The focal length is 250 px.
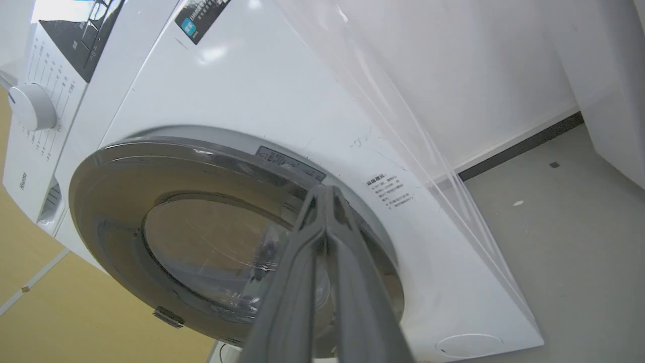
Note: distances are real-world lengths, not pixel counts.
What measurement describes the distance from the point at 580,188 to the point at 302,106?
714mm

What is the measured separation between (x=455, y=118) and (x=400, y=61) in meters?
0.232

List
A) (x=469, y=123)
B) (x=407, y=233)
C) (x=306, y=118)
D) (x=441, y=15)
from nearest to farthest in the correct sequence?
(x=306, y=118), (x=407, y=233), (x=441, y=15), (x=469, y=123)

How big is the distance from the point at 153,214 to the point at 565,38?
0.719 m

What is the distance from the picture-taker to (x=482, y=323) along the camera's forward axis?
384 mm

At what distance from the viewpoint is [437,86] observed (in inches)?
25.74

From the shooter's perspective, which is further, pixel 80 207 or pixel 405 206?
pixel 80 207

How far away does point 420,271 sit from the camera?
13.01 inches

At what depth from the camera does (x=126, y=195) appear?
0.306m

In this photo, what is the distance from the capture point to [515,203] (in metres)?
0.642

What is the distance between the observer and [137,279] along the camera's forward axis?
17.04 inches

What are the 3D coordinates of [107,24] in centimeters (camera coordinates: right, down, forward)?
(-20.2, -14.7, 22.1)

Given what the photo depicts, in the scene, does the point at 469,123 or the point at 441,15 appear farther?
the point at 469,123

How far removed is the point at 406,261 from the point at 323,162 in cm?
18.1

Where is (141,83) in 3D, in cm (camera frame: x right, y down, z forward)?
(-18.0, -9.7, 24.1)

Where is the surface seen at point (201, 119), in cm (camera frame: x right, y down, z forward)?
(-12.2, -6.2, 25.0)

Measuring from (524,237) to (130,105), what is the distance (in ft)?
2.583

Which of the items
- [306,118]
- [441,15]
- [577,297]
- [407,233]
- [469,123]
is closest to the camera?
[306,118]

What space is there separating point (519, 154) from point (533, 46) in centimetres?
30.7

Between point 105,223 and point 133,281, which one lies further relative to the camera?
point 133,281

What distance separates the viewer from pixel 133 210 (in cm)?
33.3

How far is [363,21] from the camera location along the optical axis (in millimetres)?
593

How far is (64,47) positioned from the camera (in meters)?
0.246
